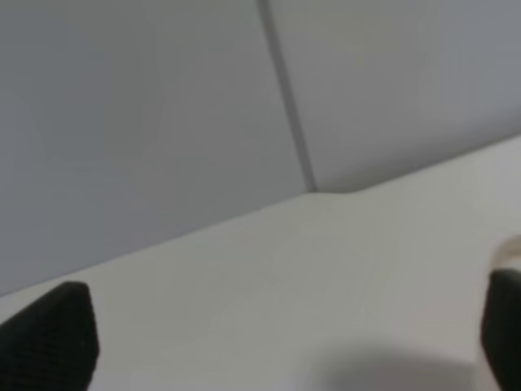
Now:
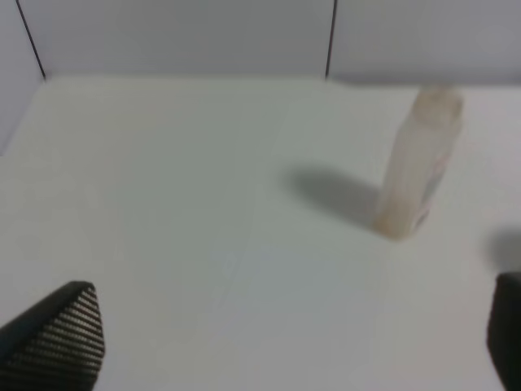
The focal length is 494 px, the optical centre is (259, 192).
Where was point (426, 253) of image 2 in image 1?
out of view
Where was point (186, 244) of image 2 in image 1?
out of view
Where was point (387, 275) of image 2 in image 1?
out of view
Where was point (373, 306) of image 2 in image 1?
out of view
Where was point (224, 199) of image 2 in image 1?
out of view
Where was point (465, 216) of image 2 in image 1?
out of view
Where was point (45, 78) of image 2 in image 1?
out of view
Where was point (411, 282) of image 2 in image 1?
out of view
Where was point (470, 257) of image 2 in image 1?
out of view
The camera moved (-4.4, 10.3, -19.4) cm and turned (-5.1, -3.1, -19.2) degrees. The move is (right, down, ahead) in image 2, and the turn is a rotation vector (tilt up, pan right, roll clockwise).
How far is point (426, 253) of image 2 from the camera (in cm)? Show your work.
Match in image 1: out of view, so can't triangulate
Depth by eye ≈ 45.5 cm
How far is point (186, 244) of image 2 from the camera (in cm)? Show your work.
Match in image 1: out of view, so can't triangulate
Depth by eye ≈ 45.9 cm
